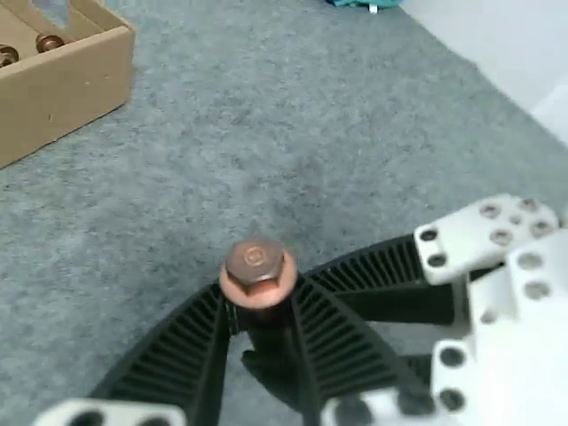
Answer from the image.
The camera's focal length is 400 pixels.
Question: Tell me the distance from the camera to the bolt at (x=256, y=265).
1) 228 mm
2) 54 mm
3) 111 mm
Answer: 3

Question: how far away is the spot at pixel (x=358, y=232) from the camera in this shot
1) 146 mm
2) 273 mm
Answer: 2

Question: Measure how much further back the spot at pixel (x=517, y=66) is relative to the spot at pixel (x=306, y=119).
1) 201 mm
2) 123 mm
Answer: 1

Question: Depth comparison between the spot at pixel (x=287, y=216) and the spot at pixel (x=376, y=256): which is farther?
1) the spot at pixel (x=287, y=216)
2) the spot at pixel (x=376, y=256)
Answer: 1

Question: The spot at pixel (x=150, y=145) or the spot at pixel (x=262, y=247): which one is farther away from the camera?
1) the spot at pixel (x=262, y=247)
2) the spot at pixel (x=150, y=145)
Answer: 2

